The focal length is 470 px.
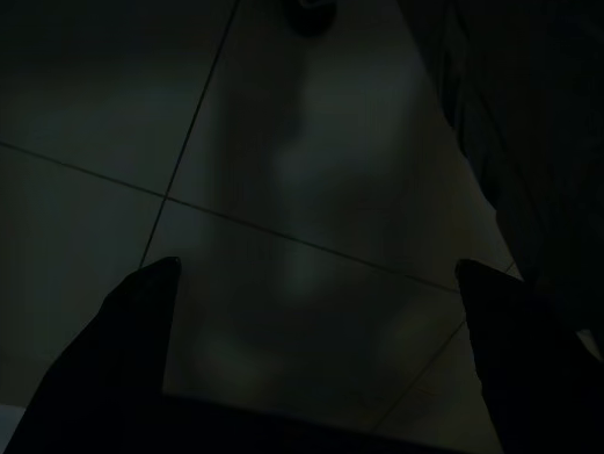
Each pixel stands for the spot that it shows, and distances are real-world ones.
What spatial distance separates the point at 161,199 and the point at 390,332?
41.7cm

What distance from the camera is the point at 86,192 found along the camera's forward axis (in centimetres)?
53.6

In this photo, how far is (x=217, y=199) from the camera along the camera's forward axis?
1.867 feet

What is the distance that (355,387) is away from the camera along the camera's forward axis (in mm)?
812

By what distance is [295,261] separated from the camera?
2.079 feet

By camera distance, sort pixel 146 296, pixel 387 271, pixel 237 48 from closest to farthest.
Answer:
pixel 146 296 → pixel 237 48 → pixel 387 271

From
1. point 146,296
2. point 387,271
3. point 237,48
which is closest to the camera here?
point 146,296

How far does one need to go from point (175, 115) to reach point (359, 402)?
59.4cm

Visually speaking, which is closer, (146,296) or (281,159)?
(146,296)

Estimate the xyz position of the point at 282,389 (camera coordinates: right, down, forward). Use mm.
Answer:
(-34, 279, 800)

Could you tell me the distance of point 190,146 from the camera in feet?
1.73

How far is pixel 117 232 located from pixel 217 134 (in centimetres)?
17.9

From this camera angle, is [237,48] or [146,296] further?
[237,48]

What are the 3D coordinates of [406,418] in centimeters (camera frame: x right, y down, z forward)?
(19.2, 35.2, 86.3)

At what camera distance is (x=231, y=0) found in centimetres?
45.9

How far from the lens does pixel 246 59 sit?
0.49 metres

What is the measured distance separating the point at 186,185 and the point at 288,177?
12.3 centimetres

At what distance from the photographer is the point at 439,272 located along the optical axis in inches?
26.67

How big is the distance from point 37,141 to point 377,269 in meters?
0.46

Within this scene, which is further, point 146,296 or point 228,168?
point 228,168

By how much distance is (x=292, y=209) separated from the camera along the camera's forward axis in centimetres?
59.1

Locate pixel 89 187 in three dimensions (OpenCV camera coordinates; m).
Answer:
(-0.249, -0.046, 0.534)

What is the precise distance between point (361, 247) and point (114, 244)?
32.2 centimetres
